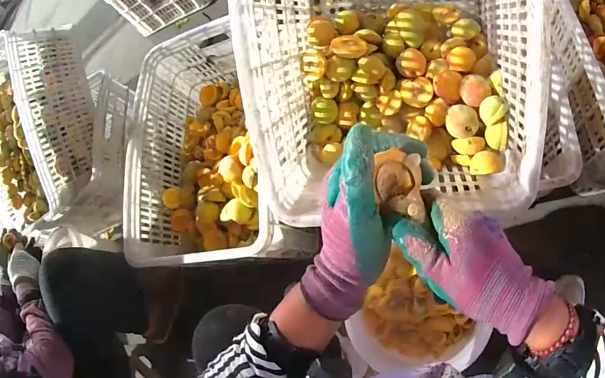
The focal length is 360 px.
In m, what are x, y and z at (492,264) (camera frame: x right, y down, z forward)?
(0.133, 0.053, 0.225)

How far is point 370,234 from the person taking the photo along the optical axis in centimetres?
25.5

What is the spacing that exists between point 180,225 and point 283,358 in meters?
0.634

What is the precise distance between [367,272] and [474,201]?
238mm

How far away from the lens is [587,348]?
0.184m

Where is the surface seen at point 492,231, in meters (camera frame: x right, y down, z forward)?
(0.142, 0.031, 0.242)

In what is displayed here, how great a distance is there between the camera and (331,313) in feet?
0.891

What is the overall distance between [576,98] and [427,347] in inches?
23.48

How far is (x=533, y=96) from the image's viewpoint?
1.136 feet

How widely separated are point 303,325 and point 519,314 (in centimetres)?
17.0

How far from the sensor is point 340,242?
261mm

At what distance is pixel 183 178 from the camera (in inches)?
34.72

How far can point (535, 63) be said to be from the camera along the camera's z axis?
0.329m

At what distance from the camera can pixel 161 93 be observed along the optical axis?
34.05 inches

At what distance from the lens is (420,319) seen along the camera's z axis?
2.053 feet

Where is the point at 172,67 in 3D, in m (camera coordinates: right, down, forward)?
(-0.362, -0.322, 0.882)
